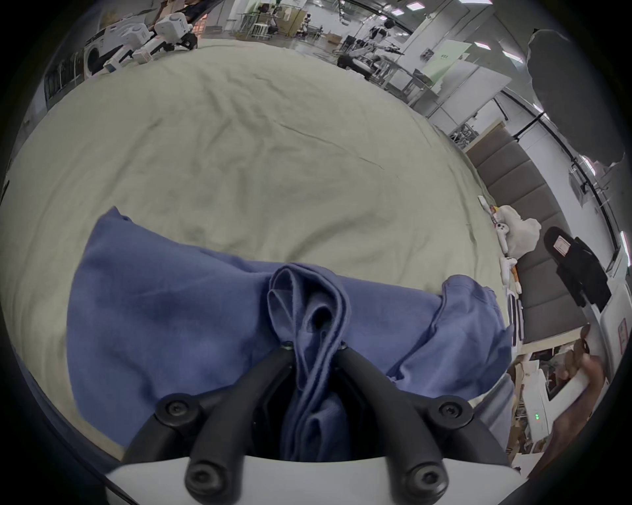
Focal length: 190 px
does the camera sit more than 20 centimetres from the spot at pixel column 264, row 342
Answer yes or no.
No.
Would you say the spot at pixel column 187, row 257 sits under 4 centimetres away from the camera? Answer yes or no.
No.
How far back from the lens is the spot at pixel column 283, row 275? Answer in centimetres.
About 11.3 centimetres from the camera.
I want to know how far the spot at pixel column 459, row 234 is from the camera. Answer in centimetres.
Approximately 28.8 centimetres.
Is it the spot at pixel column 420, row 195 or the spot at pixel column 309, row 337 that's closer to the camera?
The spot at pixel column 309, row 337, by the look of it.
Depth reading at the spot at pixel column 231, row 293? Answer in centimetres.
Looks like 10.3 centimetres.
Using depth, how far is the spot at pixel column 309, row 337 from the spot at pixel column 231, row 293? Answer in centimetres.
5.3 centimetres or so.
